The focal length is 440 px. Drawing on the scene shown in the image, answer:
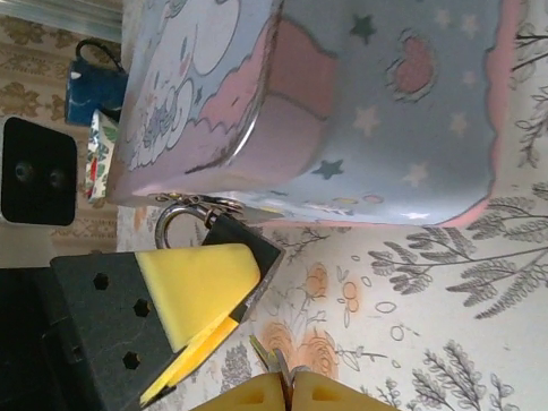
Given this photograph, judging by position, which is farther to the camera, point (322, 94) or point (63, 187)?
point (63, 187)

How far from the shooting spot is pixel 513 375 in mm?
124

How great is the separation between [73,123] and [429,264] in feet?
1.947

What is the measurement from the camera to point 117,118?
617 millimetres

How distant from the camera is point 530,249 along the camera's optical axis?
124mm

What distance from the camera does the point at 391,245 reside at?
0.173 m

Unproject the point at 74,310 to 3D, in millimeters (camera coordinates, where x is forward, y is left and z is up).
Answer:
(149, 68, -36)

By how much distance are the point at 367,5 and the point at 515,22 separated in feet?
0.200

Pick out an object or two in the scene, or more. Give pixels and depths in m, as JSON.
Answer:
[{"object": "small dark padlock", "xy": [254, 251], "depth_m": 0.161}]

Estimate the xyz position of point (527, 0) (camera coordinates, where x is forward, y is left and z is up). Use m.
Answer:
(0.133, -0.076, 0.061)

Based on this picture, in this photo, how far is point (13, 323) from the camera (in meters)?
0.148

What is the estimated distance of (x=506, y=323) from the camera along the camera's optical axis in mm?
128

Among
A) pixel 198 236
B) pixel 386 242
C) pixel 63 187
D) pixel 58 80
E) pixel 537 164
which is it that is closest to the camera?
pixel 537 164

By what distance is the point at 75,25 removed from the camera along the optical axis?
824mm

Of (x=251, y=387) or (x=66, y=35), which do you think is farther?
(x=66, y=35)

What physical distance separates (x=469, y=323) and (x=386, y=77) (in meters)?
0.085

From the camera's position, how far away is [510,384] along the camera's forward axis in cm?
12.5

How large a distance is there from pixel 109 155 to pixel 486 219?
497mm
